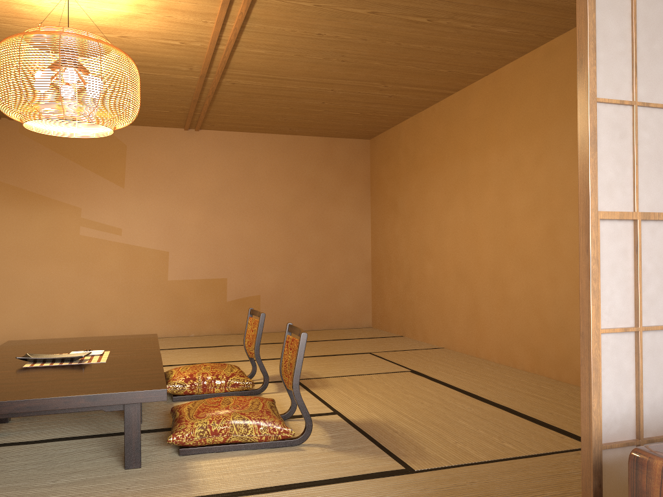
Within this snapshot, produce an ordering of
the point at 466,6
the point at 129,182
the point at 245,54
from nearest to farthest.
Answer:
the point at 466,6, the point at 245,54, the point at 129,182

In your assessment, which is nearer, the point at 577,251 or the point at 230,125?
the point at 577,251

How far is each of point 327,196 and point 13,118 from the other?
4.52m

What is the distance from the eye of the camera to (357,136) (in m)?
7.42

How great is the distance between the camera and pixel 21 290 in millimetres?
6353

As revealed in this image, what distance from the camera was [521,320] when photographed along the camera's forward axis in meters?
4.60

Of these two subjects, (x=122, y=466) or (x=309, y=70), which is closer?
(x=122, y=466)

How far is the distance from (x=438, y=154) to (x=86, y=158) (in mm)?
3960

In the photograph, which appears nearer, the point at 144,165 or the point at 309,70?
the point at 309,70

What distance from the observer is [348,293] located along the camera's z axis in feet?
24.7

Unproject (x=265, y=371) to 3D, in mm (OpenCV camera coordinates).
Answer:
(-445, 745, 3846)

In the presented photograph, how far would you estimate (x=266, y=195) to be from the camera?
7.21 metres

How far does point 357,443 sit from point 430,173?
150 inches

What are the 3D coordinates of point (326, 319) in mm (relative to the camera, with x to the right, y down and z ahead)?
(-63, 770, 7444)

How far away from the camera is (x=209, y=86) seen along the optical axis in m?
5.25

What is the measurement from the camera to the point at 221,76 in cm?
497

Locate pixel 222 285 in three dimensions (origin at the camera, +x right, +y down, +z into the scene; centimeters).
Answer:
(-134, 31, 704)

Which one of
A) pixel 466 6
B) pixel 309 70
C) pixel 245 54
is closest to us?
pixel 466 6

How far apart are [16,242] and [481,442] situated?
561 cm

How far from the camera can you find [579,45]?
147 centimetres

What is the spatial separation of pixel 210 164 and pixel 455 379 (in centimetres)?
418

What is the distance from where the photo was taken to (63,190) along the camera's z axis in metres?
6.49

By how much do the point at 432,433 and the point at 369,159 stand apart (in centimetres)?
520
